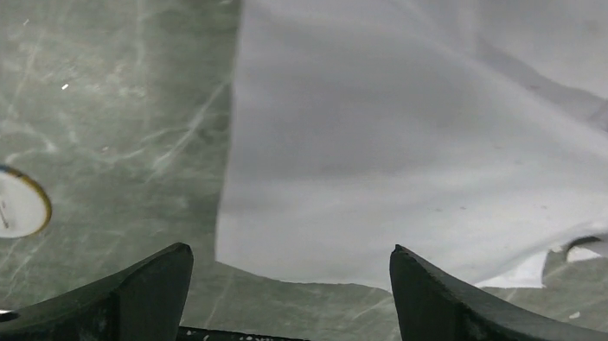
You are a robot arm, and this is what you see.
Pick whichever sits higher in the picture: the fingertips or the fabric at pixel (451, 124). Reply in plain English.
The fabric at pixel (451, 124) is higher in the picture.
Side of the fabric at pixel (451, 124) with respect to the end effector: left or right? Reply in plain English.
Relative to my fingers, the fabric is on my right.
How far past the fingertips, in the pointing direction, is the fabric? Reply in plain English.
The approach depth from the fingertips to the fabric is about 6.9 cm.
